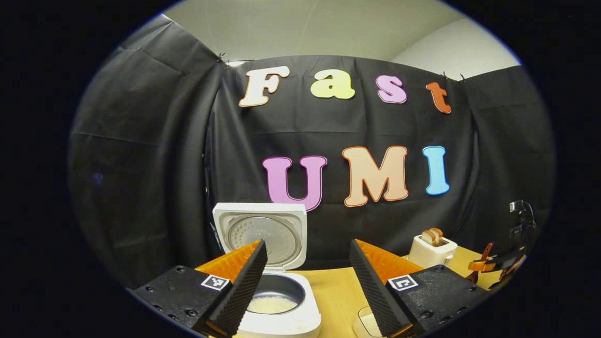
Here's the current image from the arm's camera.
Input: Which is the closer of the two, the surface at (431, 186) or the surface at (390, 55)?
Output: Closer: the surface at (431, 186)
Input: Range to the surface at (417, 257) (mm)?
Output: Close to 464 millimeters.
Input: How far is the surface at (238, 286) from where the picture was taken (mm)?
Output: 71 millimeters from the camera.
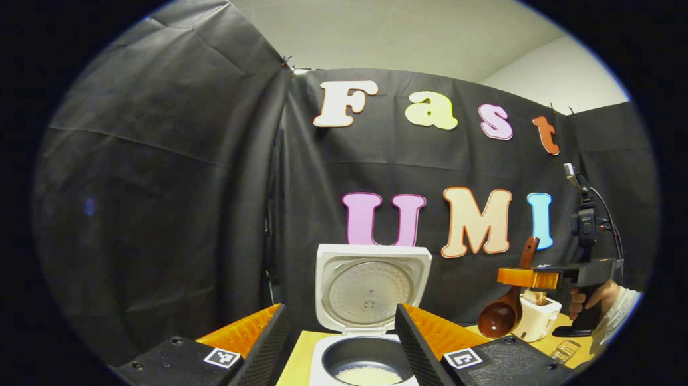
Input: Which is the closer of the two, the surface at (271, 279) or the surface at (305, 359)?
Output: Closer: the surface at (305, 359)
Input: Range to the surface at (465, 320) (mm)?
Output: Close to 634 millimeters.
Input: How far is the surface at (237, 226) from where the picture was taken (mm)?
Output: 632 millimeters from the camera.
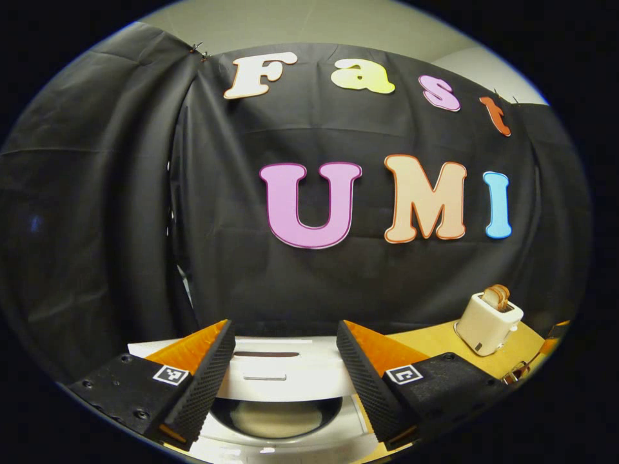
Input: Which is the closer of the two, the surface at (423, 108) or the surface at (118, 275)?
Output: Closer: the surface at (118, 275)
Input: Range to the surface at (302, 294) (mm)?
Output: Close to 628 millimeters.
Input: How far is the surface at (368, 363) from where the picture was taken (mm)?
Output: 87 millimeters from the camera.
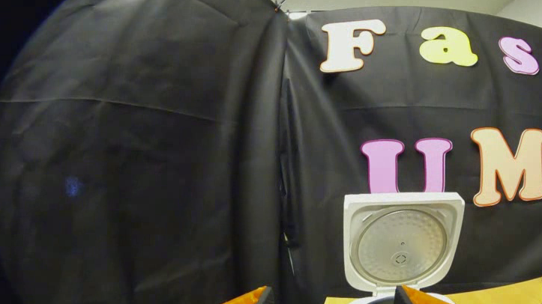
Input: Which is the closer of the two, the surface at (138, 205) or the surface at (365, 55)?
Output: Closer: the surface at (138, 205)
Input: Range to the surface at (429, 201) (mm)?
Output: Close to 348 millimeters.
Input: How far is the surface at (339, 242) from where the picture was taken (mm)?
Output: 758 millimeters from the camera.
